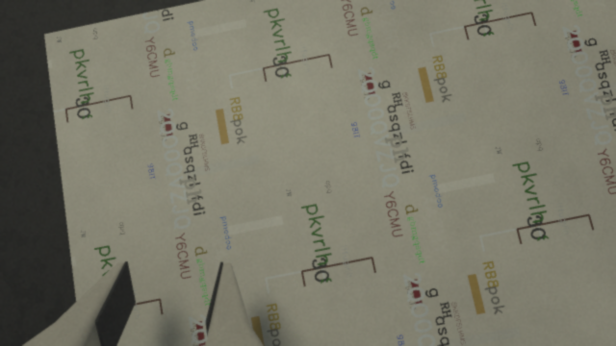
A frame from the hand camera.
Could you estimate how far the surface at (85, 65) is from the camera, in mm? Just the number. 212
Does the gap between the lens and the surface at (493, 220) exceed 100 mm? Yes
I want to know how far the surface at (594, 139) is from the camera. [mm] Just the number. 195
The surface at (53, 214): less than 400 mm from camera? Yes
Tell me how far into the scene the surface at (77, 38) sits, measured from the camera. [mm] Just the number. 213
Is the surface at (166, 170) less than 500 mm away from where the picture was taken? Yes
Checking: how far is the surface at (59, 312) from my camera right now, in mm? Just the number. 197
